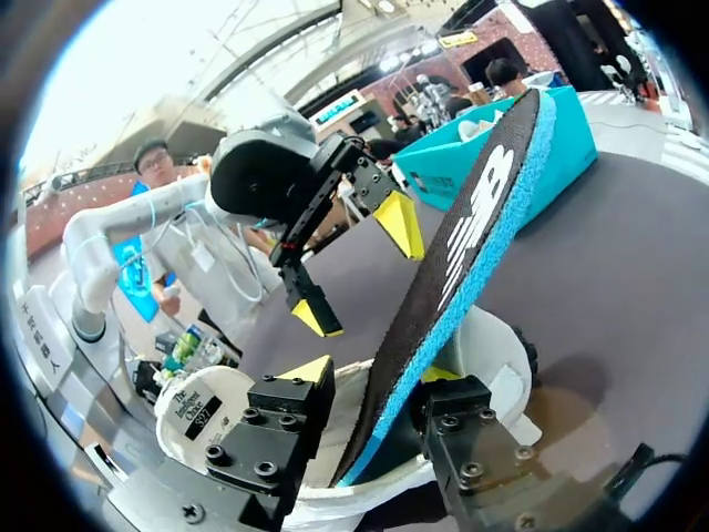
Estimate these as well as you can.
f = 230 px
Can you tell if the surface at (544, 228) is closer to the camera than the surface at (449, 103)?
Yes.
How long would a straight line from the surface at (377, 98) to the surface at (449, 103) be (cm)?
360.0 centimetres.
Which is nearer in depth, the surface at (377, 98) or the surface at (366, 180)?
The surface at (366, 180).
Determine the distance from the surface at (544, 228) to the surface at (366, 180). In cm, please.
24.5 centimetres.
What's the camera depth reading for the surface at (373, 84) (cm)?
518.4 centimetres.
